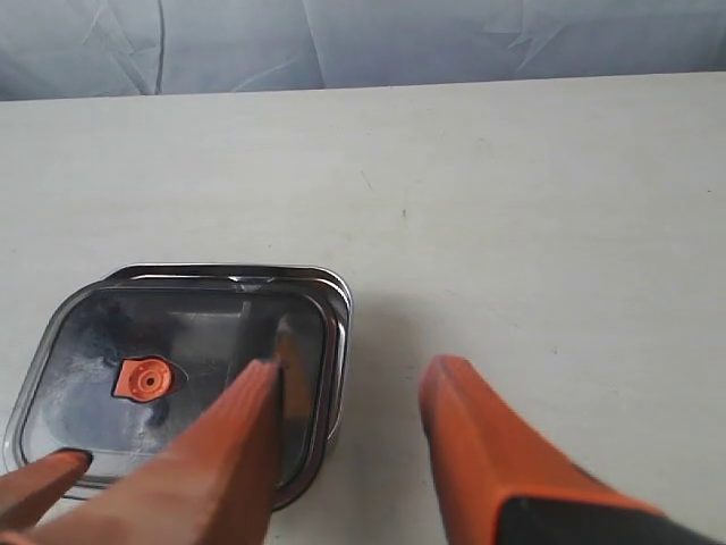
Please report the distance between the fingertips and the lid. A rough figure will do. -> About 34 cm.
